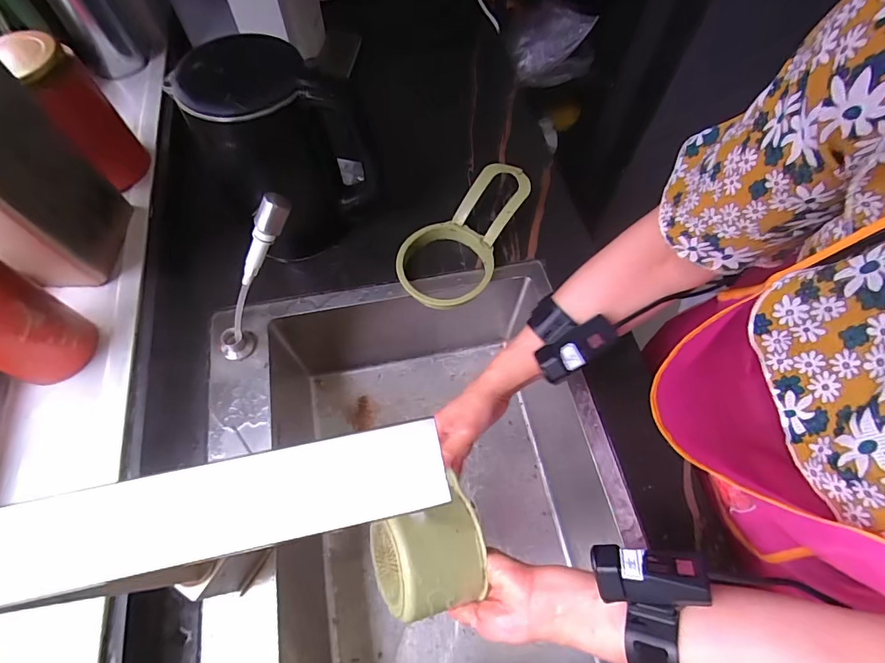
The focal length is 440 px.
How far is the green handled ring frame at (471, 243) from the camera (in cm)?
59.2
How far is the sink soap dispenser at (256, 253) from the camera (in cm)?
47.6
